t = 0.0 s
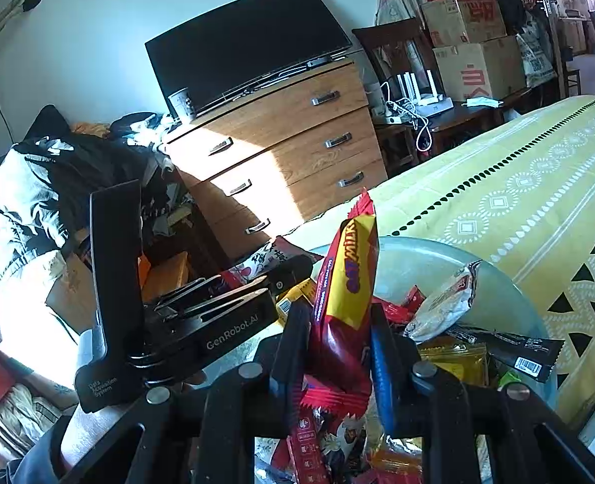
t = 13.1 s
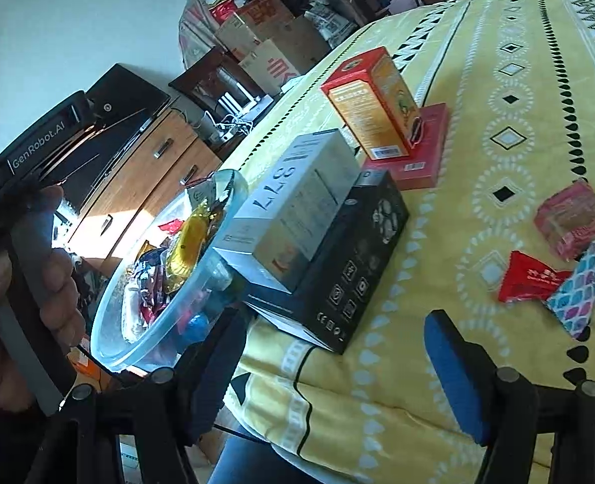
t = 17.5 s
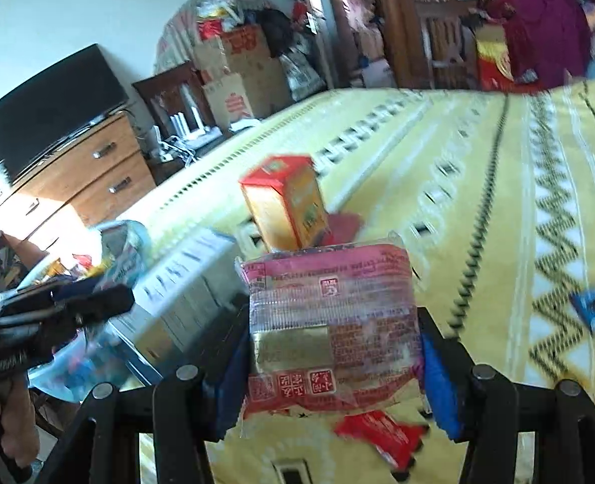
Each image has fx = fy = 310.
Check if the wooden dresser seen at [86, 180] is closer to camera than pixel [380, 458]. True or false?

False

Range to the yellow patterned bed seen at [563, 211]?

Approximately 36.9 cm.

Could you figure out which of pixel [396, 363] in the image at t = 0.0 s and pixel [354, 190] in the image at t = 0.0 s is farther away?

Probably pixel [354, 190] in the image at t = 0.0 s.

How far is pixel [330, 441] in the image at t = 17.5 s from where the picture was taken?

25.1 cm.

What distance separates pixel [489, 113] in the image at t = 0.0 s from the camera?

Around 120.8 cm.

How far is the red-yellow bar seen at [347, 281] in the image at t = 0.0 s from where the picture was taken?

The red-yellow bar seen at [347, 281] in the image at t = 0.0 s sits about 10.5 cm away.

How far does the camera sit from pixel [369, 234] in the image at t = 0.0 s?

11.9 cm, roughly.

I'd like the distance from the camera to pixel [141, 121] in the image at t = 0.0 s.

I'd estimate 113.8 cm.

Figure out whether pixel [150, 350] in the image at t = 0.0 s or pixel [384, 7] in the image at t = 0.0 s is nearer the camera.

That's pixel [150, 350] in the image at t = 0.0 s.

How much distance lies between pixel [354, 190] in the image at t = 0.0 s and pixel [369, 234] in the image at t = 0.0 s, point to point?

Best guess: 119.2 cm.

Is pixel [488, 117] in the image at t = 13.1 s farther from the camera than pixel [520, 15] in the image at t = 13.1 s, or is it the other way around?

pixel [520, 15] in the image at t = 13.1 s

